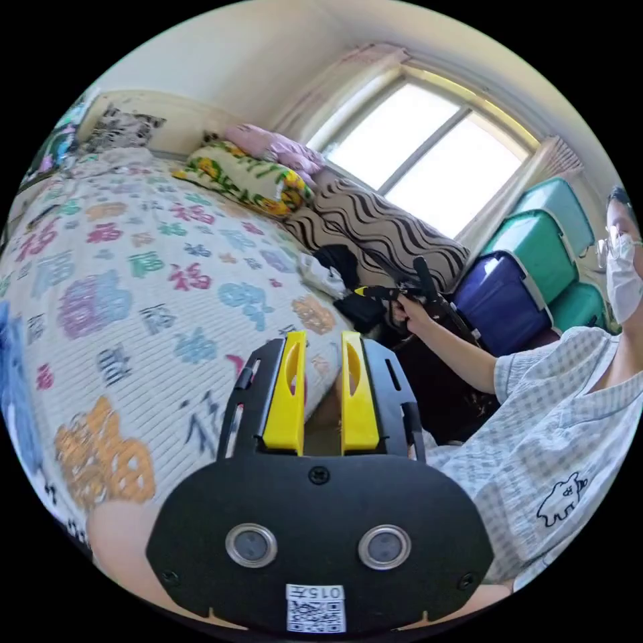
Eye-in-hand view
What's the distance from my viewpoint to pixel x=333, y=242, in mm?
1415 mm.
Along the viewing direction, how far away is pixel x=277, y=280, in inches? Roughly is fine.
34 in.
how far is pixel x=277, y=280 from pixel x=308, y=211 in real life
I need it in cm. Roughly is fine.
101 cm.
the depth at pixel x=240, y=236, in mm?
921 mm.
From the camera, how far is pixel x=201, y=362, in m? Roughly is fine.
0.40 m.
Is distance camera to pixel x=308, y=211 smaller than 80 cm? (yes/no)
No.
